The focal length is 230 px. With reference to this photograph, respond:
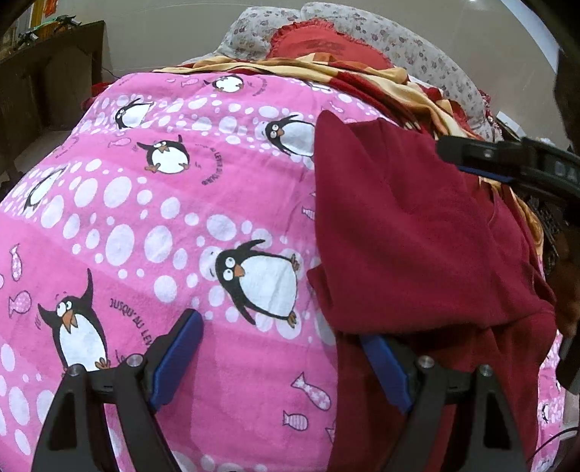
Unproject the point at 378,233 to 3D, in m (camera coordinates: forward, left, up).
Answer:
(0.110, -0.044, 0.002)

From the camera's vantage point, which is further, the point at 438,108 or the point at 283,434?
the point at 438,108

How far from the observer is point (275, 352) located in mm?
111

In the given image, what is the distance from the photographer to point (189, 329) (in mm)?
92

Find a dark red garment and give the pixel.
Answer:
[414,234]

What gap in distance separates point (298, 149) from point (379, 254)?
133 mm

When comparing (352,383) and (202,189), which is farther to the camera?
(202,189)

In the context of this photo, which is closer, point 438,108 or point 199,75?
point 199,75

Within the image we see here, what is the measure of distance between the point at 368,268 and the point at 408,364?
0.167 feet

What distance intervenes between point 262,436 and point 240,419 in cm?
1.4

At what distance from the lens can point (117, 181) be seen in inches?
4.73

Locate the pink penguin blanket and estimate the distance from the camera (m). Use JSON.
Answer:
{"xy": [167, 226], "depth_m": 0.124}

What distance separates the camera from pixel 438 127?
259mm

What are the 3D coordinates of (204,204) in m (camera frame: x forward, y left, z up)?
(0.142, 0.055, 0.021)

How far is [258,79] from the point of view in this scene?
224mm

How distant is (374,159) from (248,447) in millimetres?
217

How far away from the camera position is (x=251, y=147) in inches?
7.47

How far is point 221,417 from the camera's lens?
3.21 inches

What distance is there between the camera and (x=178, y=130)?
177 millimetres
